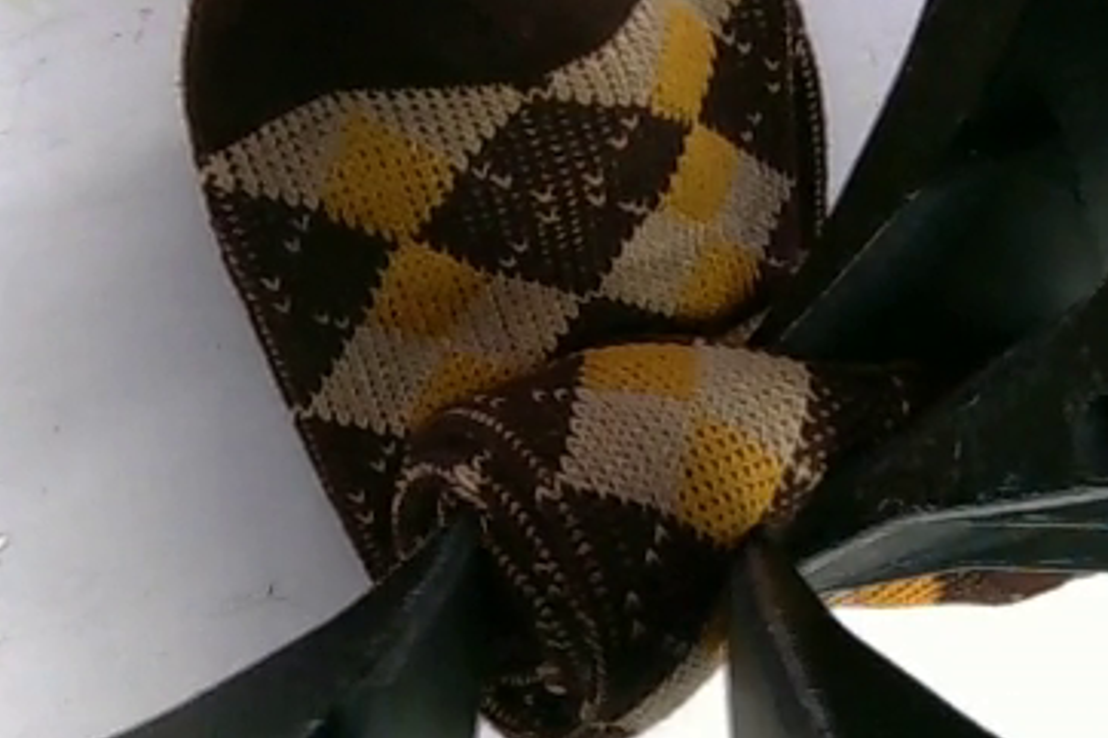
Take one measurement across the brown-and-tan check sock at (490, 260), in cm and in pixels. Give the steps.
Real span ≈ 8.1 cm
Edges: (257, 326), (823, 166)
Span in pixels = √((823 - 257)² + (326 - 166)²) = 588 px
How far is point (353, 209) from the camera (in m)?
0.14
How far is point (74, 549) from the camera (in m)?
0.14
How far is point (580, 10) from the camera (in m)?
0.14
